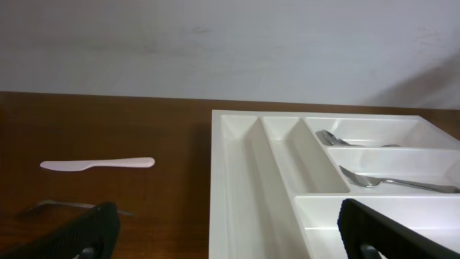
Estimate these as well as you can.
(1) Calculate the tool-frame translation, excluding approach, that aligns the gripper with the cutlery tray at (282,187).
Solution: 66 millimeters to the right and 124 millimeters down
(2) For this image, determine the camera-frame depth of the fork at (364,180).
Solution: 377 millimeters
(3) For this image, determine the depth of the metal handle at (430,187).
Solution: 373 millimeters
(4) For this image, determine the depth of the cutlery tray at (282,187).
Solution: 298 millimeters
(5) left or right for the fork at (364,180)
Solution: right
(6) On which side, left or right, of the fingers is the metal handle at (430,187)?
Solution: right
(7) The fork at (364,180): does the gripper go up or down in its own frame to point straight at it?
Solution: down
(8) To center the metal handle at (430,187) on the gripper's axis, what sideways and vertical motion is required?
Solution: 323 millimeters to the right and 175 millimeters down
